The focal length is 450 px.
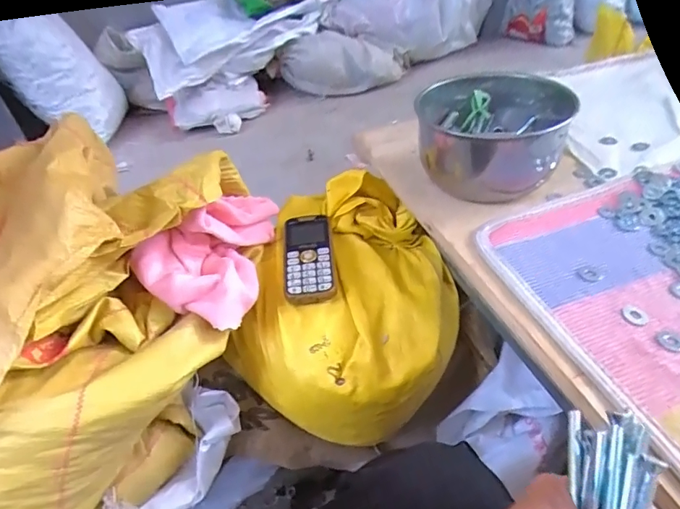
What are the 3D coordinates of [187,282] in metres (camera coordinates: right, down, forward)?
(-0.157, 0.029, 0.466)

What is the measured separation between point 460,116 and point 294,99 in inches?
66.78

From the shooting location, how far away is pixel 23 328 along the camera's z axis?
36.2 cm

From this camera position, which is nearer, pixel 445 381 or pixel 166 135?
pixel 445 381

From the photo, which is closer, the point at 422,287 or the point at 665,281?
the point at 665,281

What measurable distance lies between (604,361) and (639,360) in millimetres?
25

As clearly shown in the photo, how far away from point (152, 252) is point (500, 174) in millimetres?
392

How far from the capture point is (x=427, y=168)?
1.814 ft

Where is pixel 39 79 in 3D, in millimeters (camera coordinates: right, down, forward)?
(-918, -536, 1383)

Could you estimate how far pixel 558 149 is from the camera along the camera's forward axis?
1.636 ft

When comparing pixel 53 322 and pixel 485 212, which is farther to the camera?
pixel 485 212

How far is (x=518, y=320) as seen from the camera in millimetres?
392

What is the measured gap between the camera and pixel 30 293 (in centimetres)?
36.8

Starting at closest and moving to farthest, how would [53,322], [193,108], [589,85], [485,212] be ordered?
[53,322] < [485,212] < [589,85] < [193,108]

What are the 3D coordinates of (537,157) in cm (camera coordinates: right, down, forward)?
(20.7, -10.2, 47.6)

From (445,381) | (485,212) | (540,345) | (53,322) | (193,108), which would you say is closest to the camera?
(540,345)

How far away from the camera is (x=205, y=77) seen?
1886 millimetres

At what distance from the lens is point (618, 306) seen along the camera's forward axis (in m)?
0.38

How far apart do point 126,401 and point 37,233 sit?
164 millimetres

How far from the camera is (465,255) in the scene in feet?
1.50

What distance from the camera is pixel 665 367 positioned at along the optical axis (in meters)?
0.33

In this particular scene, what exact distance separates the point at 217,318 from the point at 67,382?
141mm

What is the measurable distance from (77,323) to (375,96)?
93.02 inches
